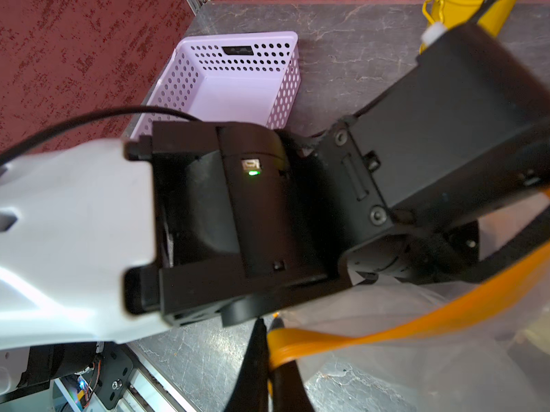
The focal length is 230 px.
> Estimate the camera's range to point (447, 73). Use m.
0.074 meters
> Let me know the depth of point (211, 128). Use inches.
3.7 inches
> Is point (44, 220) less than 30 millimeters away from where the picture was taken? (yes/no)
No
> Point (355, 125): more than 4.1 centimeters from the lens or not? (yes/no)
Yes
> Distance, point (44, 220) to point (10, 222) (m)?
0.009 meters
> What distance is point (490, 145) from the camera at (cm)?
6.6 centimeters
